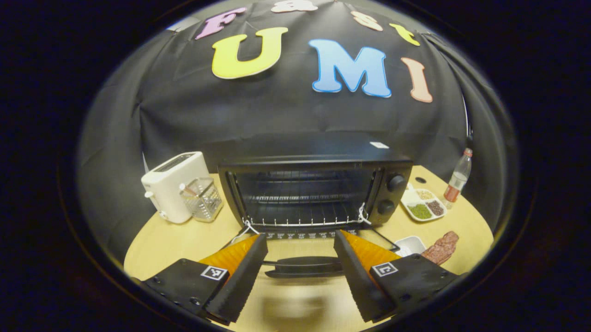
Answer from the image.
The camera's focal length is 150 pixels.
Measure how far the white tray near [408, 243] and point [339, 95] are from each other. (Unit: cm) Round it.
56 cm
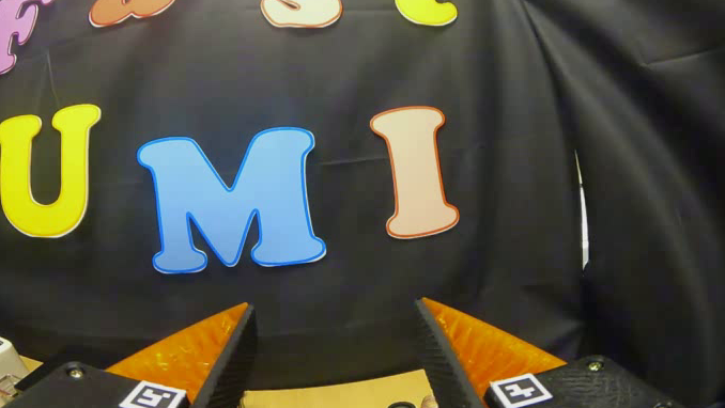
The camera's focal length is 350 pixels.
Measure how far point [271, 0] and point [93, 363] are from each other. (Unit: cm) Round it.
104 cm
